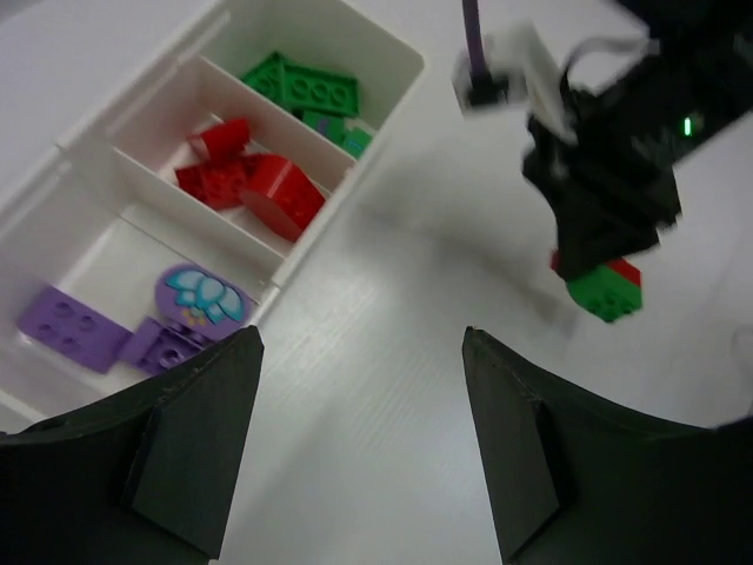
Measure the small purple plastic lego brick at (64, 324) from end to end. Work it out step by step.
True span ≈ 6.0 cm
Edge pixels: (30, 305), (118, 355)
Span in pixels = √((118 - 30)² + (355 - 305)²) = 101 px
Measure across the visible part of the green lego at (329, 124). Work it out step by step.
True span ≈ 3.1 cm
Edge pixels: (309, 110), (344, 134)
Span in pixels = √((344 - 309)² + (134 - 110)²) = 42 px
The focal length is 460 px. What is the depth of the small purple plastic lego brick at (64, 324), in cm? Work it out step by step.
Distance from the camera = focal length × true span / span in pixels = 460 × 6.0 / 101 = 27.3 cm
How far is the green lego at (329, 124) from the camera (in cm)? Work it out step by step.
Distance from the camera = focal length × true span / span in pixels = 460 × 3.1 / 42 = 34.0 cm
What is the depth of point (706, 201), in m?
0.487
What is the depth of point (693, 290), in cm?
45.1
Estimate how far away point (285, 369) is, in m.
0.333
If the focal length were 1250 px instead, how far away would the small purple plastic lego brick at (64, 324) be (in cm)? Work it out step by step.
Distance from the camera = focal length × true span / span in pixels = 1250 × 6.0 / 101 = 74.3 cm
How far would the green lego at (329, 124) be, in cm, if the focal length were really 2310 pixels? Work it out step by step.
Distance from the camera = focal length × true span / span in pixels = 2310 × 3.1 / 42 = 170.5 cm
